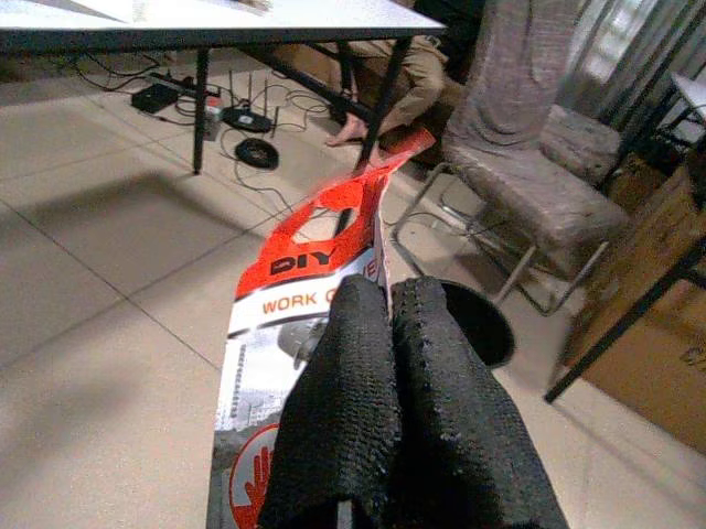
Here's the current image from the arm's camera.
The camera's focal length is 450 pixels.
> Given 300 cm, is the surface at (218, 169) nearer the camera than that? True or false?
True
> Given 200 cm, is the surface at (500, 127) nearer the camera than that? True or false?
True
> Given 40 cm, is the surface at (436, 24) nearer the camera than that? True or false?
False
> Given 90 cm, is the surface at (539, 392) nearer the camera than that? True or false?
False
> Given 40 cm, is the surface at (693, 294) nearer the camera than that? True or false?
False
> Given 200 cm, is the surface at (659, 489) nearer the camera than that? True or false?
True
